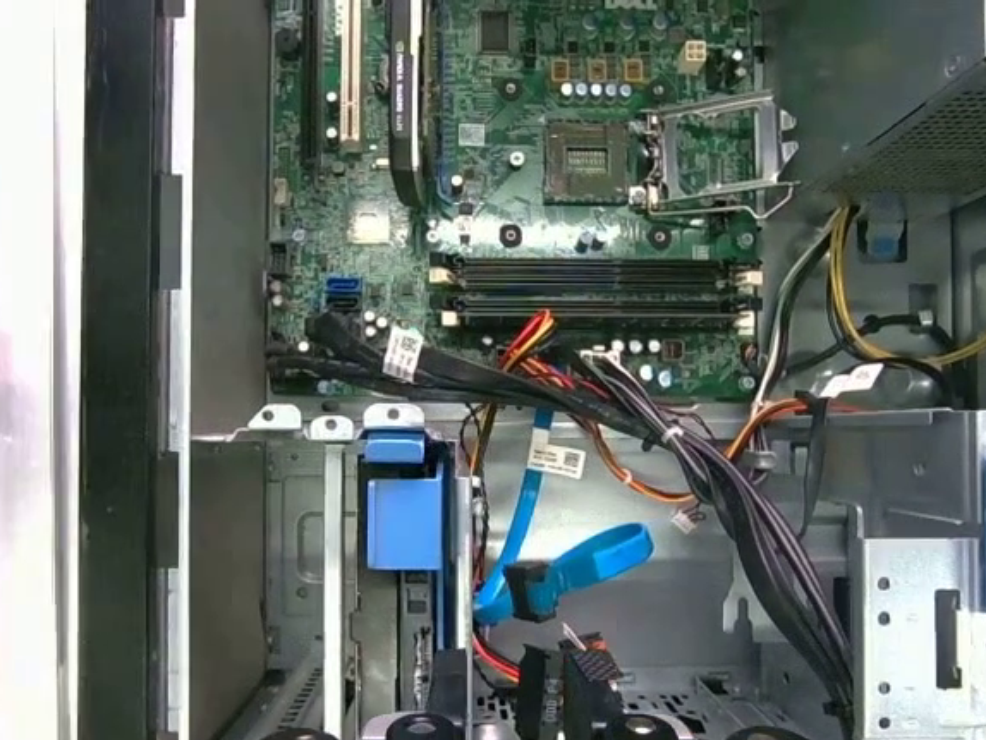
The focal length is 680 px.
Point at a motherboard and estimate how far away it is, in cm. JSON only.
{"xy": [492, 162], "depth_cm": 34.0}
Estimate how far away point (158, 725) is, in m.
0.18
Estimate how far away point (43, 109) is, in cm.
35.4
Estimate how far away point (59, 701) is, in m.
0.35
